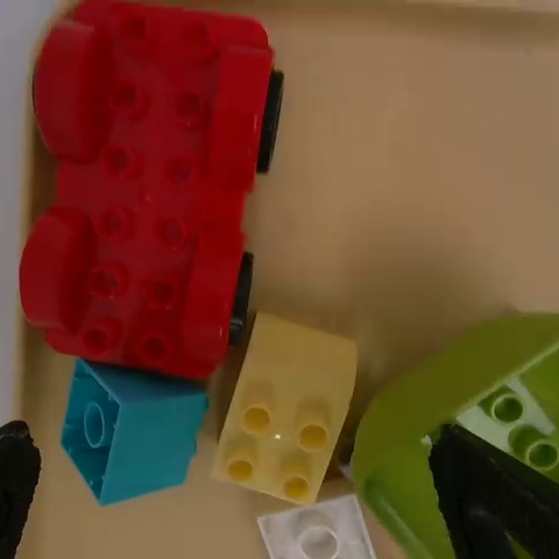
If a robot told to pick up whichever of the blue block near (133, 422) or the pale yellow block near (296, 381) is on the right grabbed the wrong one, which did it grab?
A. the blue block B. the pale yellow block
Answer:
A.
For a narrow frame that holds only half the photo, left or right, which half should go in so the blue block near (133, 422) is excluded?
A. left B. right
Answer:
B.
